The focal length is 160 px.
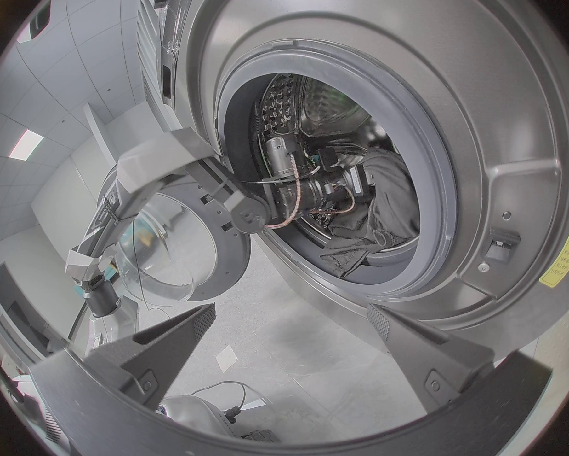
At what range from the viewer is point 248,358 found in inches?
19.68

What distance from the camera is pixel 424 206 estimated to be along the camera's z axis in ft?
0.256

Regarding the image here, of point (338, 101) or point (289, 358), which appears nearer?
point (338, 101)

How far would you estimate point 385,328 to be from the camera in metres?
0.073

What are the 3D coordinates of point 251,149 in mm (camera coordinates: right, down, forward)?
(-58, -136, 262)

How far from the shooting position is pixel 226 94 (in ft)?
0.455

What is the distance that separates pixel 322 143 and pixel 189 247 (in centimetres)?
46.1

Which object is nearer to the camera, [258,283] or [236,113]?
[236,113]

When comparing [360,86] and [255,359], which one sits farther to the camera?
[255,359]

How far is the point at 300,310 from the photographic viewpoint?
23.16 inches

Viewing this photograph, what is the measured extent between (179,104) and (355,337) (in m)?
0.742

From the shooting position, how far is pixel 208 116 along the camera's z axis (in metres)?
0.212

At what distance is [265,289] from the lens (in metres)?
0.749

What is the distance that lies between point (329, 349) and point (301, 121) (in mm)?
696

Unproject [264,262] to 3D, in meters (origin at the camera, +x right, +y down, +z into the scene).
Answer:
(-0.117, 0.199, 0.920)

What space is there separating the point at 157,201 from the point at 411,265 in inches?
17.40

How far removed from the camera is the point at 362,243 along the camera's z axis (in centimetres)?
28.6
